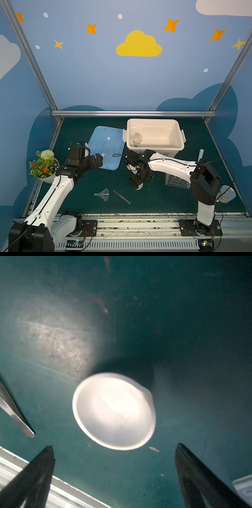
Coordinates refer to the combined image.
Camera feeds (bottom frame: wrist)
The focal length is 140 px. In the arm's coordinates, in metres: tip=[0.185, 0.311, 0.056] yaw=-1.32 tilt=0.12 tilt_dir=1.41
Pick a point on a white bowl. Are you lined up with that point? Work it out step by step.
White bowl: pixel (113, 410)
Spot straight below the gripper: (114, 412)
Error right in the picture ≈ -0.001 m
Error up in the picture ≈ 0.001 m
Picture right, in the arm's axes = (cos(yaw), sin(yaw)) = (cos(-1.32), sin(-1.32)) = (0.248, -0.969)
Picture up, in the arm's axes = (-sin(yaw), cos(yaw)) = (0.969, 0.248)
Move = error right × picture right + error up × picture up = -0.001 × (0.248, -0.969) + 0.001 × (0.969, 0.248) = (0.001, 0.001) m
New position = tip + move = (0.185, 0.311) + (0.001, 0.001) = (0.186, 0.312) m
Distance to move = √(0.001² + 0.001²) = 0.001 m
Lined up (within 0.02 m)? 0.001 < 0.02, so yes
